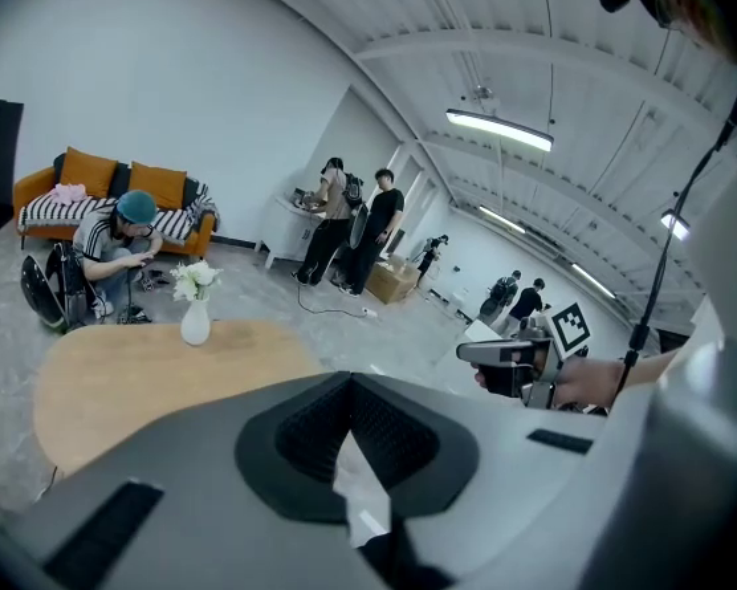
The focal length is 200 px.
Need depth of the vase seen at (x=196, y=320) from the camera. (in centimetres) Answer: 51.9 centimetres.
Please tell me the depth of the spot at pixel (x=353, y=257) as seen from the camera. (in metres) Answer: 2.772 metres.
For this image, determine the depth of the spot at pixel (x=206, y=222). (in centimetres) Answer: 122.7 centimetres.
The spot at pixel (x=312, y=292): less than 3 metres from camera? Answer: Yes.
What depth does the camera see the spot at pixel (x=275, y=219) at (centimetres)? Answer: 205.4 centimetres.
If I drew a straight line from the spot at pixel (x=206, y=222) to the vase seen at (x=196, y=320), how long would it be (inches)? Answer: 47.6 inches.
